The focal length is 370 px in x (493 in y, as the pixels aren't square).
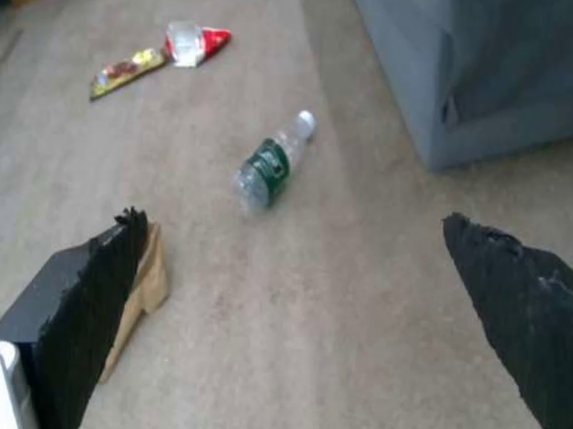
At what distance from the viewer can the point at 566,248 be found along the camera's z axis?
453mm

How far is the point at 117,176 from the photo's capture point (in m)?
0.702

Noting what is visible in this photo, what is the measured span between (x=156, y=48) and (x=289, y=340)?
0.762m

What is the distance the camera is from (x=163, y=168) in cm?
68.8

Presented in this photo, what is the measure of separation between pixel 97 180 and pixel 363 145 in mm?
515

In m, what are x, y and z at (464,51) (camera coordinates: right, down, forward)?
(0.171, -0.118, 0.362)

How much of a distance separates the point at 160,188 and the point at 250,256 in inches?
9.03

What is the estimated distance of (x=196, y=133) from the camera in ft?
2.375

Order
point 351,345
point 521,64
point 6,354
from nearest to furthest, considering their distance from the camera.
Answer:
point 6,354, point 521,64, point 351,345

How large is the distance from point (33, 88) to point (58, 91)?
112 millimetres

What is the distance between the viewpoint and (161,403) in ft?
1.456

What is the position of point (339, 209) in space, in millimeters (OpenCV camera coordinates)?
(79, -5, 553)

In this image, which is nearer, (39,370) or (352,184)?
(39,370)

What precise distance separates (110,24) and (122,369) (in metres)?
0.931

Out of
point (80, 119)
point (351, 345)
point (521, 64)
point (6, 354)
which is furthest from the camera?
point (80, 119)

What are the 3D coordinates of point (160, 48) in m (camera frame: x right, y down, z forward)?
(-0.337, -0.333, 0.961)

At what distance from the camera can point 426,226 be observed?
20.01 inches

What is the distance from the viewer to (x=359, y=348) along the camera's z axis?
43.6 cm

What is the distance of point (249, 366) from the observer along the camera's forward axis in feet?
1.474

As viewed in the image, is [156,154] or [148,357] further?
[156,154]

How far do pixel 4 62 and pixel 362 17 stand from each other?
3.714 feet

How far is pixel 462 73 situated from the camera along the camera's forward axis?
37.8cm

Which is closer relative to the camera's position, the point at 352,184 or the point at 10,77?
the point at 352,184
